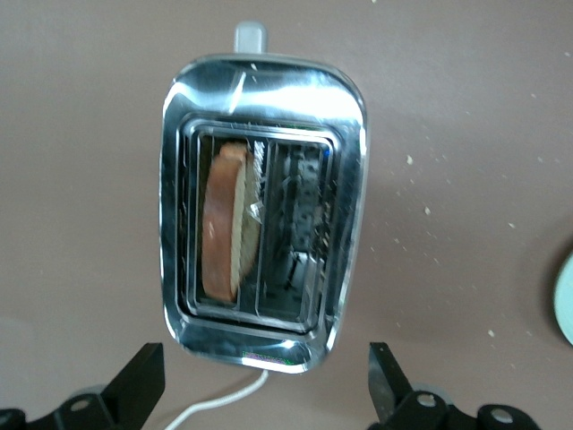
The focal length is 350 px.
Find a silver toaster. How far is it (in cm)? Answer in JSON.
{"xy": [297, 114], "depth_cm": 23.1}
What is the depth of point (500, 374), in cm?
46.1
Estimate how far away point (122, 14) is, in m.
0.40
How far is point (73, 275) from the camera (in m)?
0.51
